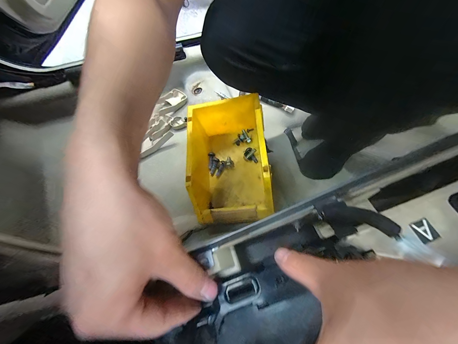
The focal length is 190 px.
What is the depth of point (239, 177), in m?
0.351
